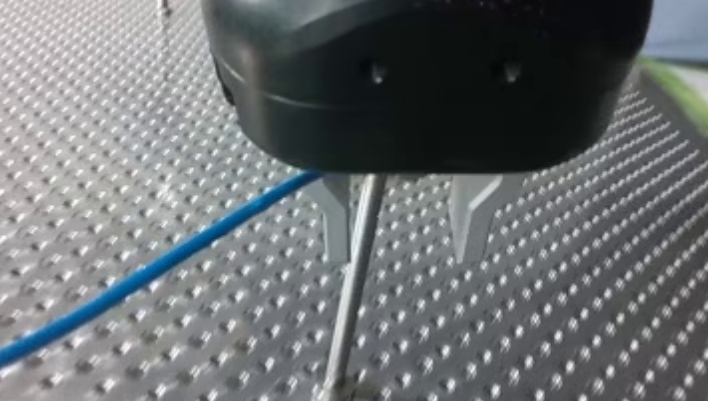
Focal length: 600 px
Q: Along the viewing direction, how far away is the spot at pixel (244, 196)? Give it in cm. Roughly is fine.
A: That's 37 cm.
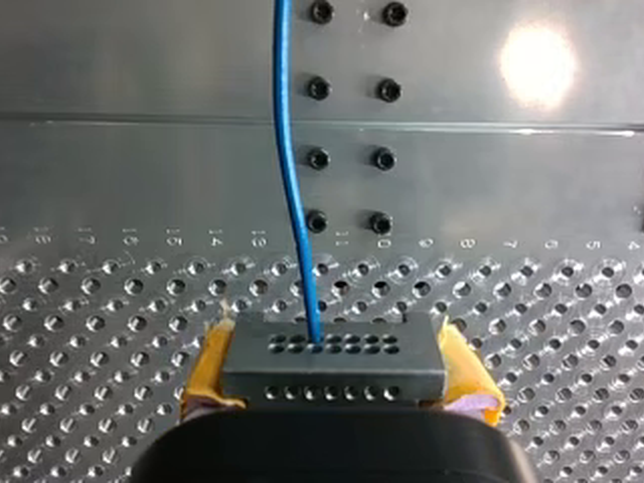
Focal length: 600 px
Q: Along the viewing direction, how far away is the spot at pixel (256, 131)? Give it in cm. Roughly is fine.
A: That's 27 cm.
